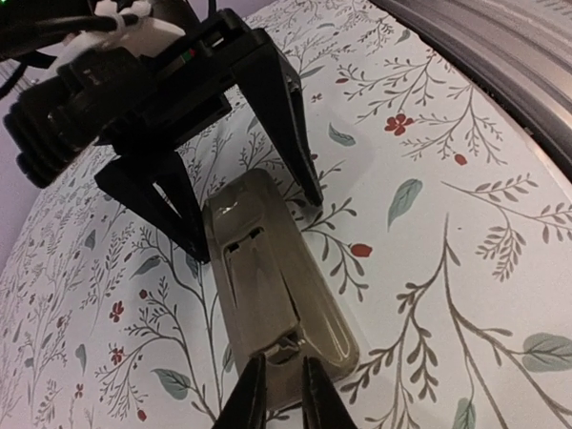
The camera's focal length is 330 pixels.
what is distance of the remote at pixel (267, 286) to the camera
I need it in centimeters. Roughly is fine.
13
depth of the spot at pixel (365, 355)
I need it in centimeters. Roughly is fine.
12
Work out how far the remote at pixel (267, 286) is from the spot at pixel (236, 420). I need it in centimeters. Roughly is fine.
7
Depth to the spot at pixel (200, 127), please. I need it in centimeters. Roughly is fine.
19
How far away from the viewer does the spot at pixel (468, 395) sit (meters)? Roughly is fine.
0.09
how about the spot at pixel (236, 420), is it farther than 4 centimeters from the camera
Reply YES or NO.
YES.
